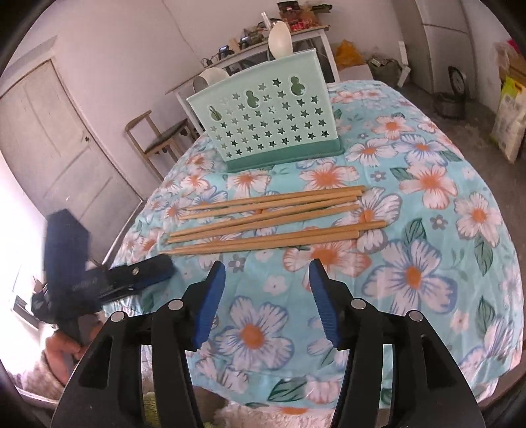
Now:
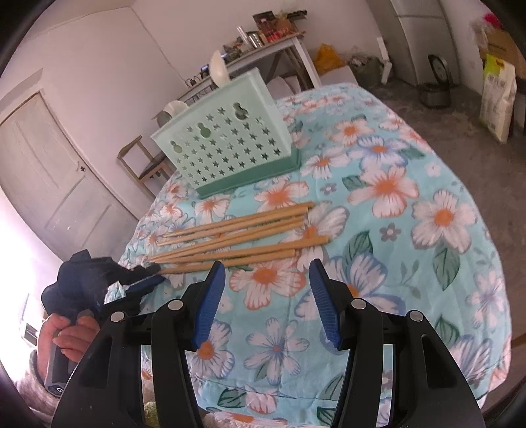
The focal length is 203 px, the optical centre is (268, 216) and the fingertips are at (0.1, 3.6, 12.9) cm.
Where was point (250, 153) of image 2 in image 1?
[296, 130]
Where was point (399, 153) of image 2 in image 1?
[440, 154]
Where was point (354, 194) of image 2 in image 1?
[403, 184]
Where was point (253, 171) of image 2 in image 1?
[295, 149]
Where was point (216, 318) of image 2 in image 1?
[269, 302]
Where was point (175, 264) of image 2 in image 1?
[203, 242]
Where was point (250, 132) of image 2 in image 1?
[302, 109]
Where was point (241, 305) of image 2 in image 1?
[298, 286]
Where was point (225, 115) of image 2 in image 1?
[280, 87]
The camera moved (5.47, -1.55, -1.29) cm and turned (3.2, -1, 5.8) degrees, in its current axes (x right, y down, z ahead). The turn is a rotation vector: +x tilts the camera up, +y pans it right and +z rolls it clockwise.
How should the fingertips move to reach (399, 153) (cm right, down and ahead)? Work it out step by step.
Same point in image 1: (440, 154)
Lens distortion: too large to triangulate
Depth by eye ≈ 18.0 cm
Right of the camera ≈ 14.3 cm
Down from the camera ≈ -6.9 cm
From the fingertips = (right, down, depth) - fingertips = (14.3, -6.9, 18.0) - (0.1, 3.6, 12.9) = (14.2, -10.5, 5.1) cm
Is that point where the fingertips would close? no
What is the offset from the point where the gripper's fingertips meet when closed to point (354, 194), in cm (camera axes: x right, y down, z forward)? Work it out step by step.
Same point in image 1: (403, 184)
Lens distortion: too large to triangulate
Depth by eye ≈ 18.3 cm
Right of the camera ≈ 8.3 cm
Down from the camera ≈ -2.1 cm
From the fingertips = (right, down, depth) - fingertips = (8.3, -2.1, 18.3) - (0.1, 3.6, 12.9) = (8.2, -5.7, 5.4) cm
Is that point where the fingertips would close? no
